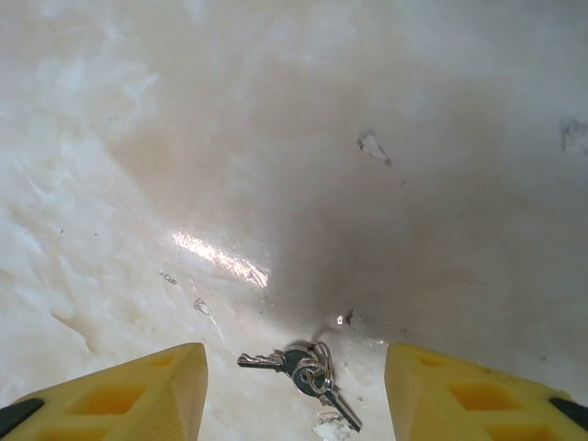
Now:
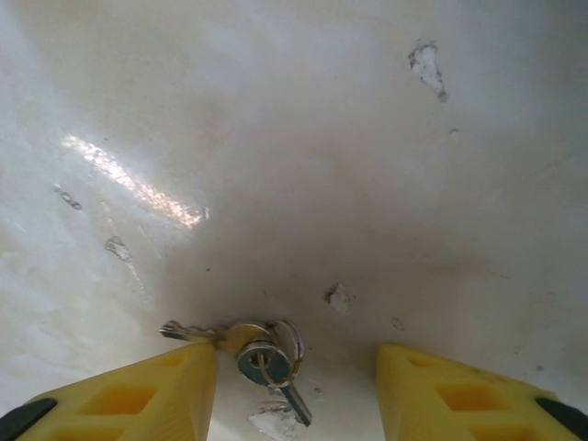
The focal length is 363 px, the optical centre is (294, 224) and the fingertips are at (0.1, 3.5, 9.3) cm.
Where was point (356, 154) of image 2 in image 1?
[340, 213]
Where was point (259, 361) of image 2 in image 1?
[307, 377]
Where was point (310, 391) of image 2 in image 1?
[354, 401]
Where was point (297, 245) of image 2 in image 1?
[316, 285]
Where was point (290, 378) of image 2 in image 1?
[327, 385]
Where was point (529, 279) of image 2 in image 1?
[502, 282]
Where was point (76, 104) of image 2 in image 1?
[166, 218]
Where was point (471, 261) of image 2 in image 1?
[449, 274]
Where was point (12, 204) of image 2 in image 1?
[137, 287]
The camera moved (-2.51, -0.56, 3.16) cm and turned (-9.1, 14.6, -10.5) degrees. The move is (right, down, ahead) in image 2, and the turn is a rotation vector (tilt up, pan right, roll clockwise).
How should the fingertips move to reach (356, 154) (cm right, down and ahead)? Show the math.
In image 1: (340, 213)
Lens distortion: small
With the camera's turn undone = (340, 213) rotated by (9.1, -14.6, 10.5) degrees = (254, 155)
Disparity in x = 254 - 356 = -102 px
Pixels from centre = 254 - 294 = -40 px
Depth = (focal length * move right - pixels from centre * move ahead) / disparity = (363 * (-2.51) - (-40) * 3.16) / (-102) = (-911.13 - (-126.4)) / (-102) = -784.73 / (-102) = 7.7 cm
Right of the camera = (x - centre x) * depth / focal length = (356 - 294) * 7.7 / 363 = 1.3 cm
Down from the camera = (y - centre y) * depth / focal length = (154 - 224) * 7.7 / 363 = -1.5 cm
From the fingertips = (right, down, depth) - fingertips = (1.3, -1.5, 7.7) - (0.1, 3.5, 9.3) = (1.2, -5.0, -1.6) cm
Would the fingertips close on that exact spot? no
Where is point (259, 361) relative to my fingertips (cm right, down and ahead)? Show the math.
In image 1: (307, 377)
Lens distortion: small
With the camera's turn undone = (307, 377) rotated by (9.1, -14.6, 10.5) degrees = (193, 308)
Disparity in x = 193 - 259 = -66 px
Pixels from centre = 193 - 294 = -101 px
Depth = (focal length * move right - pixels from centre * move ahead) / disparity = (363 * (-2.51) - (-101) * 3.16) / (-66) = (-911.13 - (-319.16)) / (-66) = -591.97 / (-66) = 9.0 cm
Right of the camera = (x - centre x) * depth / focal length = (259 - 294) * 9.0 / 363 = -0.9 cm
Down from the camera = (y - centre y) * depth / focal length = (361 - 224) * 9.0 / 363 = 3.4 cm
From the fingertips = (right, down, depth) - fingertips = (-0.9, 3.4, 9.0) - (0.1, 3.5, 9.3) = (-1.0, -0.1, -0.3) cm
Would the fingertips close on that exact spot? yes
